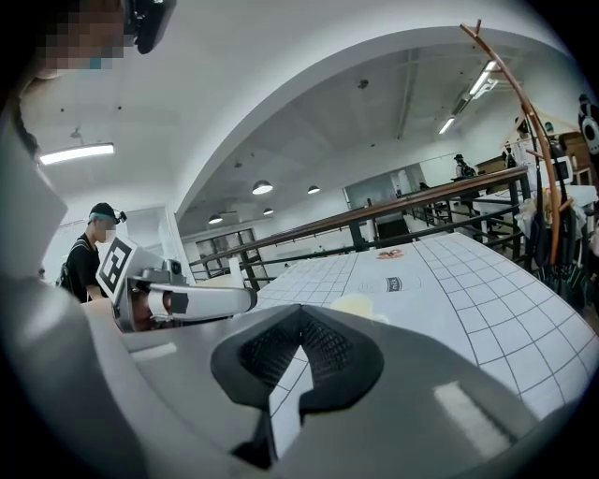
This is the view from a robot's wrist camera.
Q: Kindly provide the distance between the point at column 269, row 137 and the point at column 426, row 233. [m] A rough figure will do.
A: In the real scene, the point at column 269, row 137 and the point at column 426, row 233 are separated by 2.8 m, point to point.
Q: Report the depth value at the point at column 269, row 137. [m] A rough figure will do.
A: The camera's distance to the point at column 269, row 137 comes out to 2.2 m.
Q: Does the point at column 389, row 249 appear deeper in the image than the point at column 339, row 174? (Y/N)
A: N.
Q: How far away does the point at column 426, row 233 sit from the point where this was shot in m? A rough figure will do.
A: From the lens, the point at column 426, row 233 is about 0.6 m away.
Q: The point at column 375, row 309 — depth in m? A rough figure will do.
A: In this image, the depth of the point at column 375, row 309 is roughly 0.3 m.
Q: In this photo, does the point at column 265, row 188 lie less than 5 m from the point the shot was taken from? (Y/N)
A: Y.
